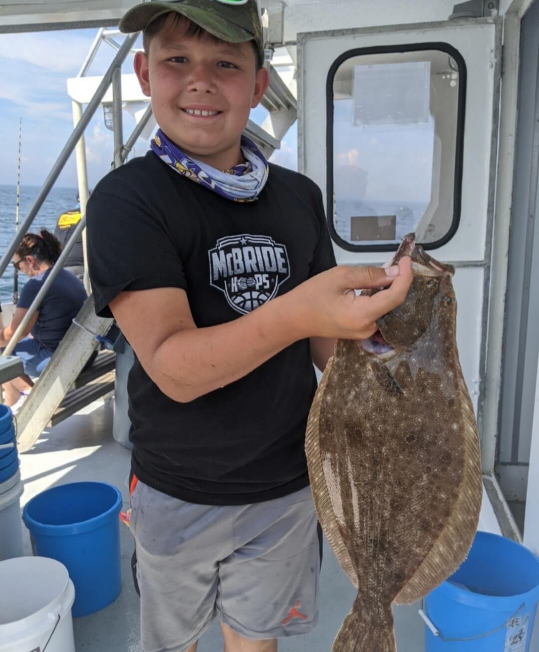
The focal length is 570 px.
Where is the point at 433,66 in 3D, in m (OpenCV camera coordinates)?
(0.98, -1.56, 3.45)

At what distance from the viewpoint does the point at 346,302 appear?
3.60 ft

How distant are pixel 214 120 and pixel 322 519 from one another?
3.66ft

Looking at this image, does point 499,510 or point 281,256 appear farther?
point 499,510

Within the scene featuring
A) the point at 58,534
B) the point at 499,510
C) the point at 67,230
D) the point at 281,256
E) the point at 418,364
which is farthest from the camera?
the point at 67,230

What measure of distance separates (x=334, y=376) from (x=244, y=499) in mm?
521

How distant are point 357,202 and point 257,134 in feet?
4.54

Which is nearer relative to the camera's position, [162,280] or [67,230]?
[162,280]

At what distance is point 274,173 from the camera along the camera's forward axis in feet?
6.23

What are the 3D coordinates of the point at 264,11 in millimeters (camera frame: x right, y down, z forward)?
(-31, -2036, 3717)

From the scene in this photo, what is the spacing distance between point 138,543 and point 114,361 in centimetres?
404

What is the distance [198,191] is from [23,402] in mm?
4090

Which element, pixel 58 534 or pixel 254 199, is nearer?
pixel 254 199

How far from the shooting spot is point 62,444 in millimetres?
5188

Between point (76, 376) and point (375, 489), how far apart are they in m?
3.87

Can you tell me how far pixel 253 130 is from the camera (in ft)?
14.8

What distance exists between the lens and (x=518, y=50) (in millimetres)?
3307

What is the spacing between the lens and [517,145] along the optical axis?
346cm

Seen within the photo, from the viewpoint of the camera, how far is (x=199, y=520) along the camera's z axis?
1.66 m

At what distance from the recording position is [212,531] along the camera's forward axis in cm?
166

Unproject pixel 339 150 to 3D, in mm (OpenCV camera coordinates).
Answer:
(443, -1108, 3627)

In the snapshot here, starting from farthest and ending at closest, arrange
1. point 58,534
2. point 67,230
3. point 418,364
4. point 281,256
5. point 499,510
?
point 67,230 > point 499,510 > point 58,534 > point 281,256 > point 418,364

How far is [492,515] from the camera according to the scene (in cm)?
334
